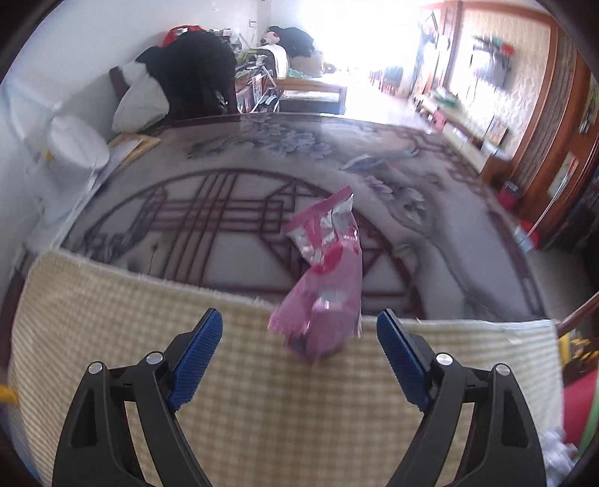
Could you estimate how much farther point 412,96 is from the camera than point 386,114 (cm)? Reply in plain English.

It's 54.1 cm farther away.

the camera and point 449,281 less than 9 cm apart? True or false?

false

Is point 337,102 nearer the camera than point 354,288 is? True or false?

false

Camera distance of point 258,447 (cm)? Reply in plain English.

Roughly 11.1 cm.

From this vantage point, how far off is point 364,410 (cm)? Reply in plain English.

13.0 cm.

